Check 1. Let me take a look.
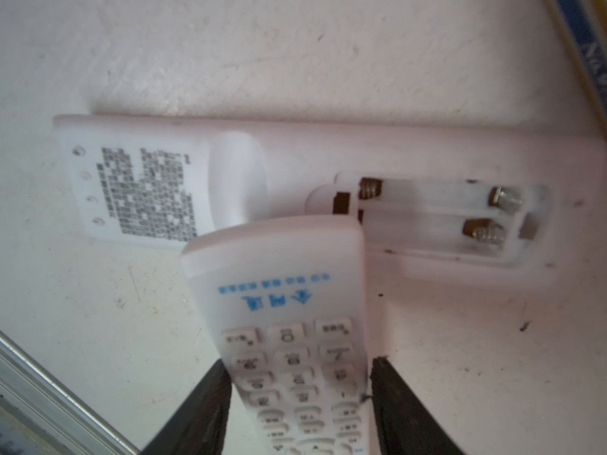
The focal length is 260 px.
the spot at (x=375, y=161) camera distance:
7.7 centimeters
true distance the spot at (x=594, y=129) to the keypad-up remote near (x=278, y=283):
10.9 centimeters
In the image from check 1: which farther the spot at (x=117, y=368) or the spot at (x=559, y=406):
the spot at (x=117, y=368)
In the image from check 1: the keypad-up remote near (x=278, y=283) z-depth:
6.9 centimeters
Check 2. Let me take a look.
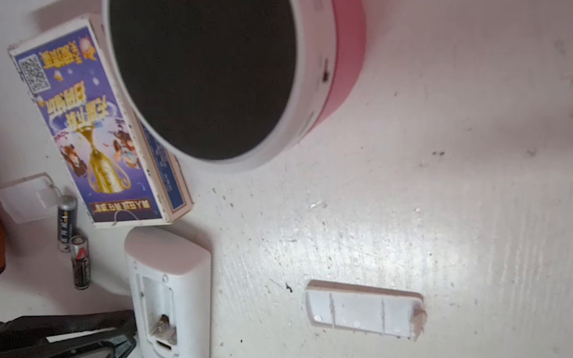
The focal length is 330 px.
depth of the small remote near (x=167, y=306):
19.6 centimeters
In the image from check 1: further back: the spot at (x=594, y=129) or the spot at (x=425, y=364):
the spot at (x=425, y=364)
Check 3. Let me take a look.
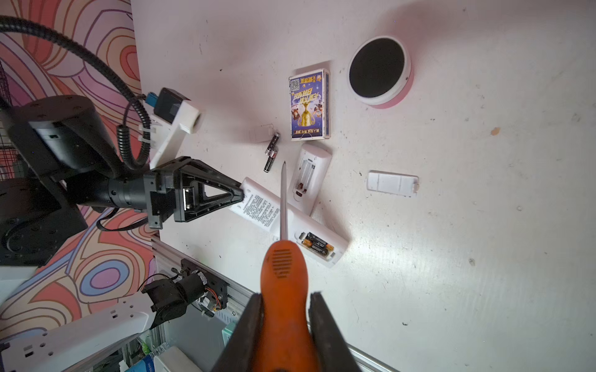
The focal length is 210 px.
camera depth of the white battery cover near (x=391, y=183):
27.3 centimeters
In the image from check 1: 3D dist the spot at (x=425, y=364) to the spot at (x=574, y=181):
9.6 centimeters
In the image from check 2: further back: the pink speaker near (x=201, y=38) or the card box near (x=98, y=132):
the card box
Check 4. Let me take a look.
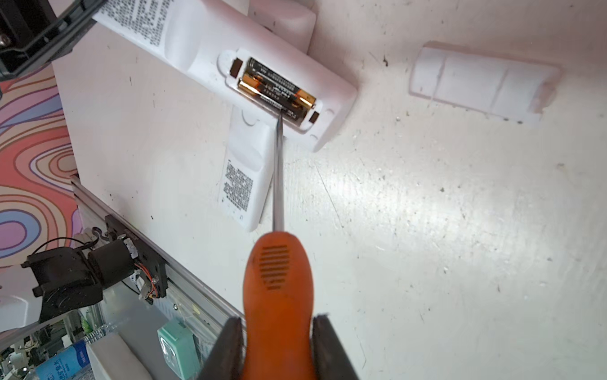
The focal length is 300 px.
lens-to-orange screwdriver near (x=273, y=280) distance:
9.7 centimeters
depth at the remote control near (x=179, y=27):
16.9 centimeters
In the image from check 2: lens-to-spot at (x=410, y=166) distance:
13.2 centimeters
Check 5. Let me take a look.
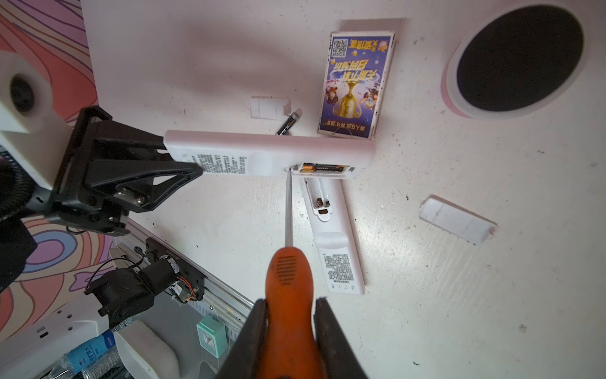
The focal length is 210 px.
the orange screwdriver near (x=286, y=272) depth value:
9.6 centimeters
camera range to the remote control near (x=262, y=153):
17.9 centimeters
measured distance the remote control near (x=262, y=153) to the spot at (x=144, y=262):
57.8 centimeters
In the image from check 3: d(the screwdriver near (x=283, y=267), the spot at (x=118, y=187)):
25.4 centimeters
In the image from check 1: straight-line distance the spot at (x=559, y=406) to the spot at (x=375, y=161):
14.8 centimeters
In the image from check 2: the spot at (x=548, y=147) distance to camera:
11.0 centimeters
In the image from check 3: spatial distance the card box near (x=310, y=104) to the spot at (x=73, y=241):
74.6 centimeters
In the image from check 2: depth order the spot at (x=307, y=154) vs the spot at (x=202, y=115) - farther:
the spot at (x=307, y=154)
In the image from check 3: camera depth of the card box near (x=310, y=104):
30.3 centimeters
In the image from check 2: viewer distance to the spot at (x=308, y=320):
18.1 centimeters
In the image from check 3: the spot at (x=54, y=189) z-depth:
21.5 centimeters
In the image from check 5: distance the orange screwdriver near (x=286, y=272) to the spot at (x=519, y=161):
21.6 centimeters
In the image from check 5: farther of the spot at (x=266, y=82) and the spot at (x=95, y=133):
the spot at (x=266, y=82)
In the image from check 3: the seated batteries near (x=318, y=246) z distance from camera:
29.8 centimeters
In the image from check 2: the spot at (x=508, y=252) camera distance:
12.6 centimeters
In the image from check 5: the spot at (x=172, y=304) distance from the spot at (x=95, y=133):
52.8 centimeters
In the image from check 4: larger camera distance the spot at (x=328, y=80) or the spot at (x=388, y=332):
the spot at (x=388, y=332)
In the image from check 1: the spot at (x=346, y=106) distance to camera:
8.9 centimeters
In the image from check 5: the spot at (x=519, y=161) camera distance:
17.7 centimeters
